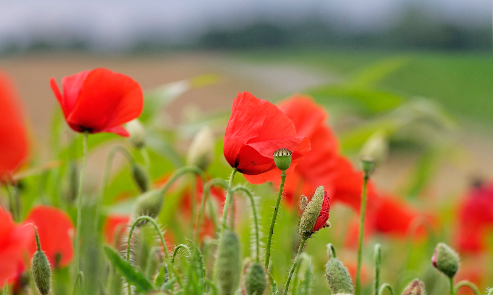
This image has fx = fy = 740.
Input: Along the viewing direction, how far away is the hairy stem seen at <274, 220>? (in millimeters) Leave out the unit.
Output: 371
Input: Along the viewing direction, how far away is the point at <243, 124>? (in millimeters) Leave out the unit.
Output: 393
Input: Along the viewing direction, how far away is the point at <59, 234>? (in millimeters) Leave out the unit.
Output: 521
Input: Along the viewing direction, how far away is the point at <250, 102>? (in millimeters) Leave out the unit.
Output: 390
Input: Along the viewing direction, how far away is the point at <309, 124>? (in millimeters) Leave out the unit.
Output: 548
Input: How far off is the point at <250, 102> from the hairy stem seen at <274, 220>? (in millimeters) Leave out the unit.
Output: 64
